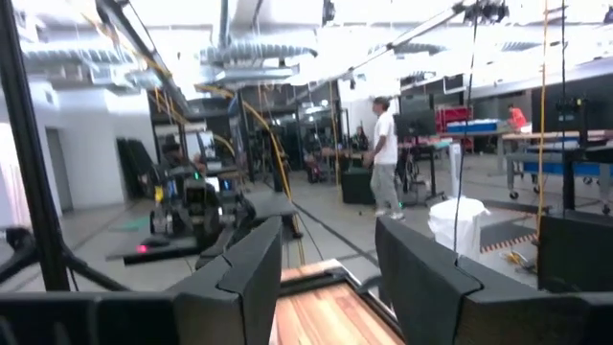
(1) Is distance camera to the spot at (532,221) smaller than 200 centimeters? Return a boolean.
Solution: False
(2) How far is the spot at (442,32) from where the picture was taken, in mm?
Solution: About 5292 millimeters
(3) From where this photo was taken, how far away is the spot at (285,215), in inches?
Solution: About 53.8 inches
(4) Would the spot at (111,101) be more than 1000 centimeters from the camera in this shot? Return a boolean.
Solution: False
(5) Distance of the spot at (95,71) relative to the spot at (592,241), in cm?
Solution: About 612.8 centimeters
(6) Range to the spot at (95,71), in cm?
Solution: About 478.2 centimeters
